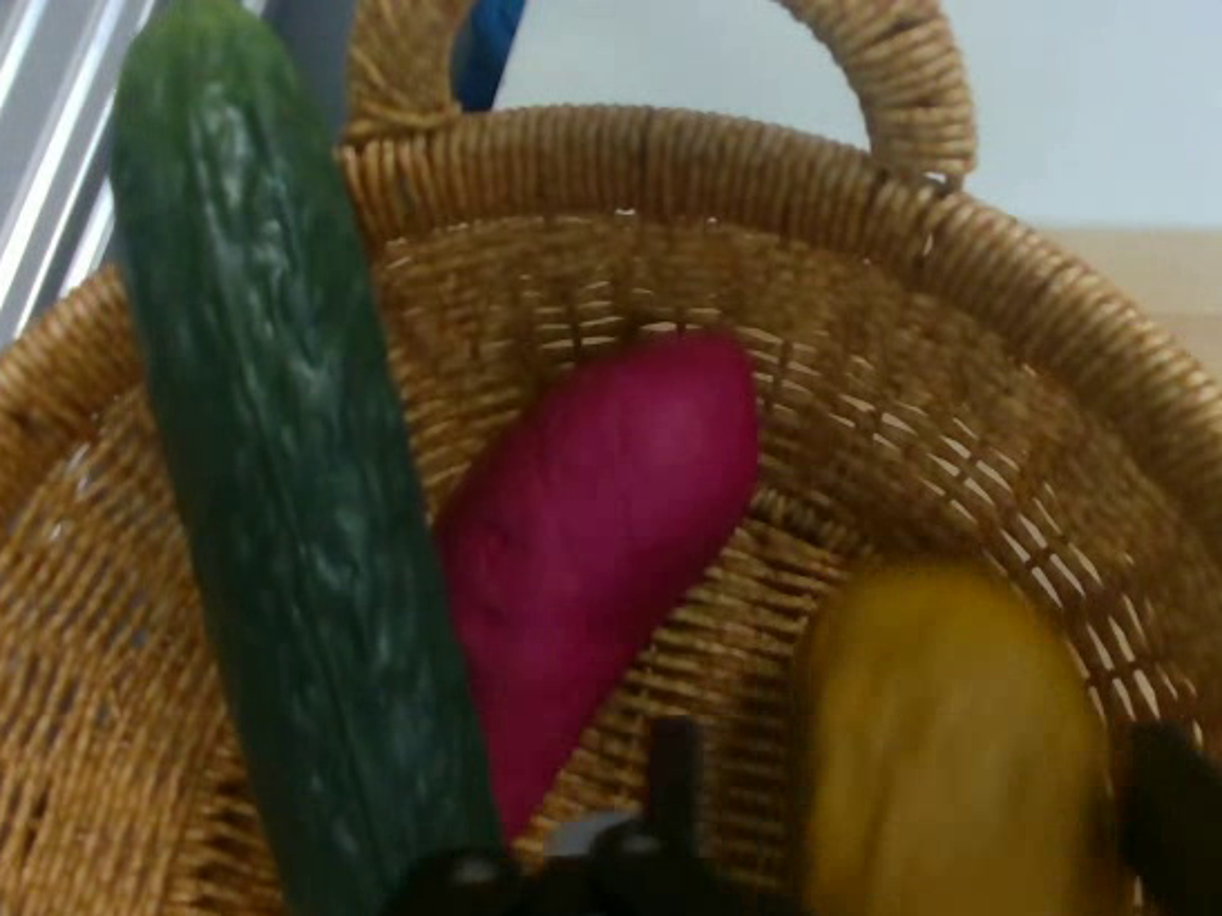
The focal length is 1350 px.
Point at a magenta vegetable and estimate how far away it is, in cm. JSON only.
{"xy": [588, 550], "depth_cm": 25.5}
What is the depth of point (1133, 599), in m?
0.238
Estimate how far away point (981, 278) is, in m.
0.230
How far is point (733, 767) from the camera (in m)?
0.273
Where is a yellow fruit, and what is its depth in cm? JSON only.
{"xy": [957, 774], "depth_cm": 20.7}
